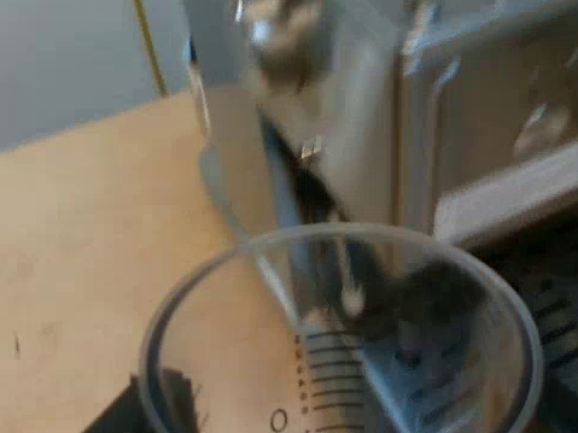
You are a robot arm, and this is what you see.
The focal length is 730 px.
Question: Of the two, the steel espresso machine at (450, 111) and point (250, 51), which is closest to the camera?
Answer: steel espresso machine at (450, 111)

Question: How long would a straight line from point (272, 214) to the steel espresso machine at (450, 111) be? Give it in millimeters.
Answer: 202

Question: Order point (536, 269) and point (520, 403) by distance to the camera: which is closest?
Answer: point (520, 403)

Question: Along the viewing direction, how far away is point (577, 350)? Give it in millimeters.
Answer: 410

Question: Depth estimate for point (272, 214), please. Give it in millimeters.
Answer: 393

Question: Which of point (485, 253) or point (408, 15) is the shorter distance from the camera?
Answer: point (408, 15)

